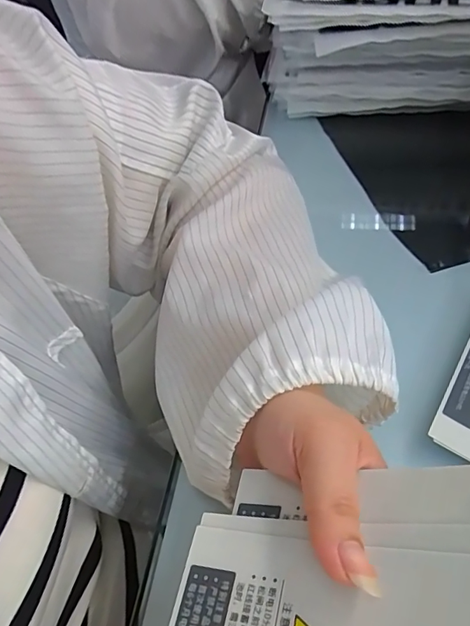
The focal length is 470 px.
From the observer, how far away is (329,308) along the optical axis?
0.229m

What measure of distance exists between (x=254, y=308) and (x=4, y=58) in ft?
0.508

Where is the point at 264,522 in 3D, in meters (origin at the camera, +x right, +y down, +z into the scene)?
(0.013, 0.087, 0.180)

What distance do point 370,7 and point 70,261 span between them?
1.000ft

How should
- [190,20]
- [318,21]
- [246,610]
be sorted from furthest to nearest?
[190,20] → [318,21] → [246,610]

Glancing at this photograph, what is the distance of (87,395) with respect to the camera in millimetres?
319

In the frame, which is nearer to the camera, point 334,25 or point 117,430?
point 117,430

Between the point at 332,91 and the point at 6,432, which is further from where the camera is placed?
the point at 332,91

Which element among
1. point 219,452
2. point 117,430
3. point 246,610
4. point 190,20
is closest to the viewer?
point 246,610

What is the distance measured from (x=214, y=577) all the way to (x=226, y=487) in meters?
0.045

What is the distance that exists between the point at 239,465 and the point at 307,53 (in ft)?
1.206

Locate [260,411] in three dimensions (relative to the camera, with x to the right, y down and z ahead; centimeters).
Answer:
(1.2, 4.4, 19.7)

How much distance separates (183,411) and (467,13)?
370 mm

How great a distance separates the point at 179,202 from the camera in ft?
1.046

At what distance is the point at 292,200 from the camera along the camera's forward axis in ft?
1.089

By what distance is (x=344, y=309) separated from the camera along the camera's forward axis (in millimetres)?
230

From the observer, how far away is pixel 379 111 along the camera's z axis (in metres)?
0.469

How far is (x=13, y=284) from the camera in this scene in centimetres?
25.8

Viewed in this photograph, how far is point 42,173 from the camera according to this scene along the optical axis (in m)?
0.254

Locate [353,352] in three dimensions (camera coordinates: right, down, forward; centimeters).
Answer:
(5.8, 2.0, 21.7)

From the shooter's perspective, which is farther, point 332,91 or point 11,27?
point 332,91

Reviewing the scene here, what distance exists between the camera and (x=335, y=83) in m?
0.463

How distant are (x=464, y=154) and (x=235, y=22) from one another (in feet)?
1.096
